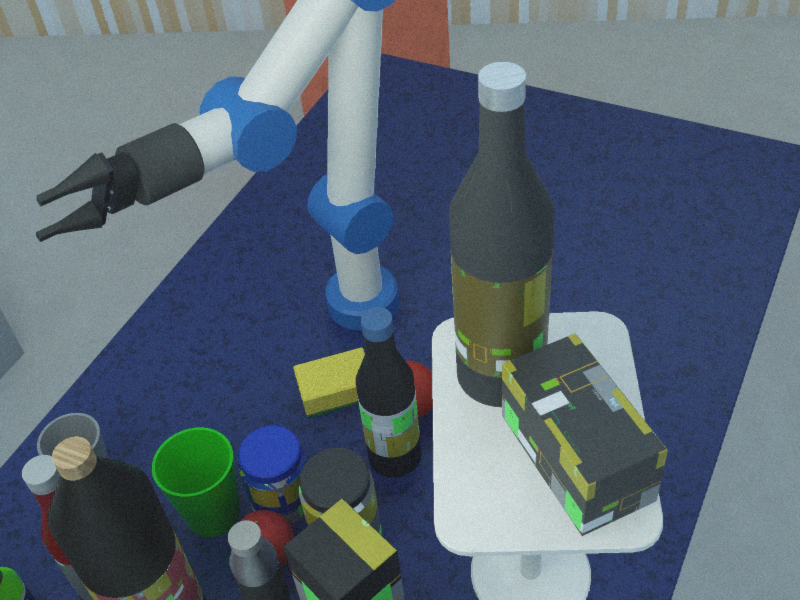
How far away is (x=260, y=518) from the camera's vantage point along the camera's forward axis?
3.319 ft

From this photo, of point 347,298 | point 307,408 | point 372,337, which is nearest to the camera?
point 372,337

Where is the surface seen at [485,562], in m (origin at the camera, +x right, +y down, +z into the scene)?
(0.087, 0.267, 1.015)

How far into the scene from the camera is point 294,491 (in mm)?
1029

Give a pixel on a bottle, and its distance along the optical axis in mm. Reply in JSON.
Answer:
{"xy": [116, 529], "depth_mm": 800}

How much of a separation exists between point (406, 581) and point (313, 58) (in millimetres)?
531

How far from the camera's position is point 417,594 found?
1006 millimetres

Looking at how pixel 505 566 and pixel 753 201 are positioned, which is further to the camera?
pixel 753 201

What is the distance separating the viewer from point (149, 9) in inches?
134.33

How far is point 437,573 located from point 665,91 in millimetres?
2352

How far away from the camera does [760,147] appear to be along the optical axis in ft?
4.696

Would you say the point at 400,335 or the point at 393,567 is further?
the point at 400,335

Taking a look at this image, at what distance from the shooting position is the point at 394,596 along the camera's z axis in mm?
868

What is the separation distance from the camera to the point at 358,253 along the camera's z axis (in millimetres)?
1153

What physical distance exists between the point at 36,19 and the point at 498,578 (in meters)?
3.086

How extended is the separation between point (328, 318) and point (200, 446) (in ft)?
0.913

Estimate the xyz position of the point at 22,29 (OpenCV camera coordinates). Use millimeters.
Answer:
(-1325, -950, 3505)

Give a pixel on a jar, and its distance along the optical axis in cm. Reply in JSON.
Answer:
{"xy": [273, 471], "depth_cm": 100.3}

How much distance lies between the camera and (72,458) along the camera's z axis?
0.769 meters
